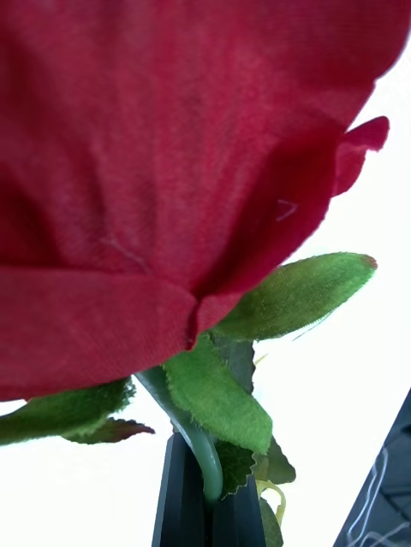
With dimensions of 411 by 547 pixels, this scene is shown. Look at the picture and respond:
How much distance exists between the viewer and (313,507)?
0.932ft

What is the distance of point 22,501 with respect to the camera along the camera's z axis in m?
0.26

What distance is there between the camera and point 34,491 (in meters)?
0.26

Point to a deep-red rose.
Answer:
(170, 172)

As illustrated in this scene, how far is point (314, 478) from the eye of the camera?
283mm

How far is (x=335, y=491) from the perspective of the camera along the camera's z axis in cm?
27.3

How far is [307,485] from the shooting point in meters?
0.29

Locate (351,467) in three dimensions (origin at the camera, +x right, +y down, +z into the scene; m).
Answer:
(0.120, 0.154, 0.266)

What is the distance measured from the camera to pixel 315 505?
283mm

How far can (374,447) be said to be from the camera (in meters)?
0.26
